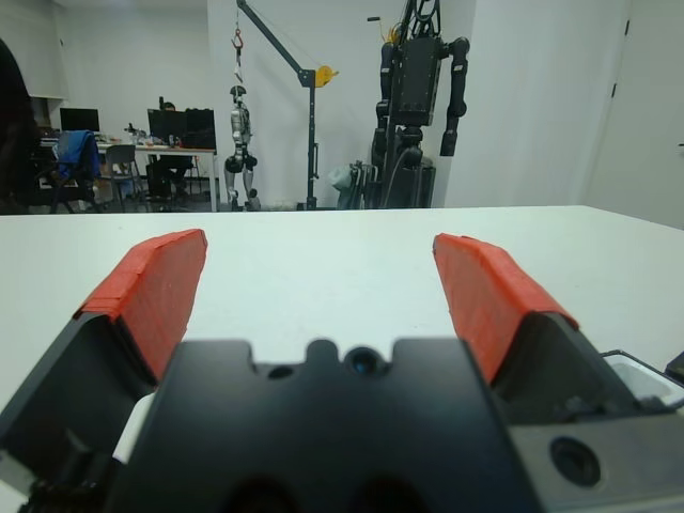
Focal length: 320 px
What's the range from the camera to the point at 281,110?
2.80 m
Give me the direct distance from the point at 281,110 to the point at 175,89.
1.21 m
Along the viewing direction, how far away is the point at 232,76?
2.62 m
How far into the scene is the point at 175,89, counting from the camera?
3.15 m
How far does the point at 302,15 sit from the point at 459,180?
1.81 m
What's the distance to the point at 483,149 from the camera position?
2.46 m
How far away from the viewer does the point at 633,109 sit?
2.23 m
Roughly how far is the point at 483,149 from the point at 232,76 in the actual scene?
2.08 m
